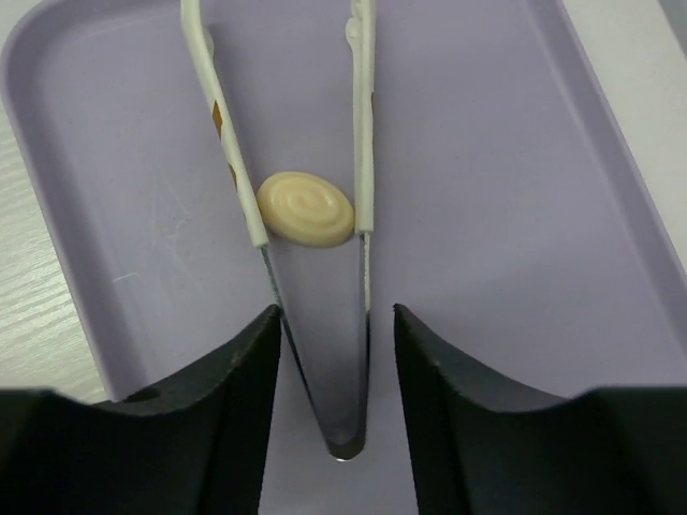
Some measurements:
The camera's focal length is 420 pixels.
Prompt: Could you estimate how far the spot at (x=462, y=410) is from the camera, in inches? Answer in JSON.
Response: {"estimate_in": 2.7}

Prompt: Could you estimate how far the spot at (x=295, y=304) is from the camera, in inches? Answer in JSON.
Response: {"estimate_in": 6.3}

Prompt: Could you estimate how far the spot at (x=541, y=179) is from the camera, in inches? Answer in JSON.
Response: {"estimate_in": 7.0}

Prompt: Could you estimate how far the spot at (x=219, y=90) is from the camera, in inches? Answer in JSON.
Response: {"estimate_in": 6.3}

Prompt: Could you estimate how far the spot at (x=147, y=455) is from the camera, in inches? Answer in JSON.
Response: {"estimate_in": 2.0}

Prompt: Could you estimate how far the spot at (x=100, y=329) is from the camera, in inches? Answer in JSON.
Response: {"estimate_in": 6.0}

